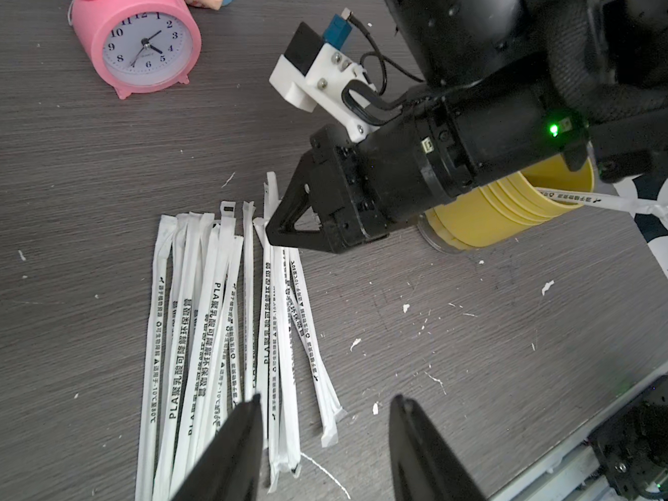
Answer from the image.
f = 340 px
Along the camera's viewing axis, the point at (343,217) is 0.20 m out.
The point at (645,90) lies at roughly 0.13 m from the camera.
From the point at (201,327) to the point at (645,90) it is 0.31 m.
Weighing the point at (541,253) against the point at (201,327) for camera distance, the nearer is the point at (201,327).
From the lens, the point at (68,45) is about 0.34 m away.
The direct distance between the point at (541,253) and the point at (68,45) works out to 0.64 m.
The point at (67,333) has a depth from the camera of 0.27 m.
